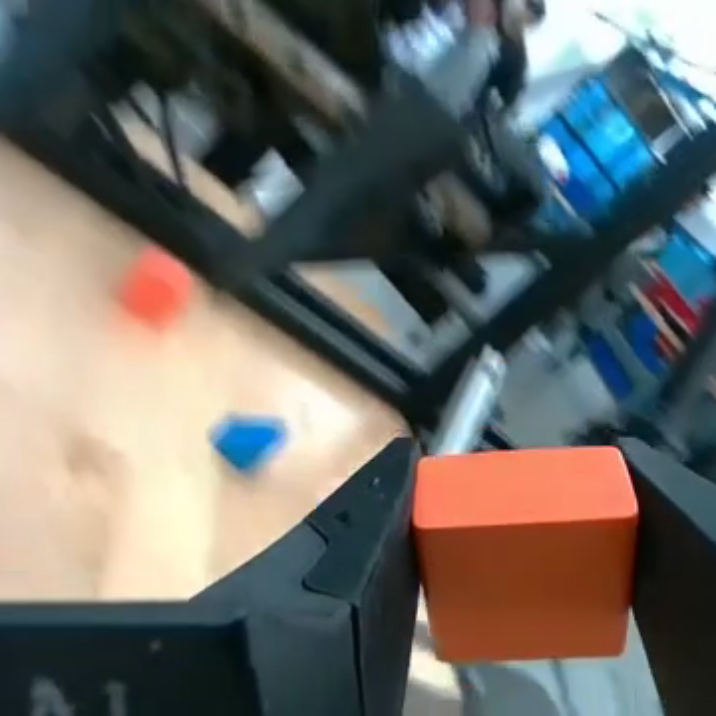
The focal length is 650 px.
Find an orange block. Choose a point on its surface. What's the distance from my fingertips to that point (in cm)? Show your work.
Where the fingertips would meet: pixel (508, 477), depth ~ 11.0 cm
Orange block: pixel (526, 543), depth ~ 8.4 cm
Ahead = object depth - fingertip depth = 8.4 - 11.0 = -2.6 cm
Right of the fingertips ~ 0.0 cm
Down from the fingertips ~ 0.4 cm
Total distance = sqrt(ahead**2 + right**2 + down**2) = sqrt((-2.6)**2 + 0.0**2 + 0.4**2) = 2.6 cm
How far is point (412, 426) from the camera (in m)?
0.602
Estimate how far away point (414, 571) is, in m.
0.090
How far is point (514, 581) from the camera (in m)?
0.087
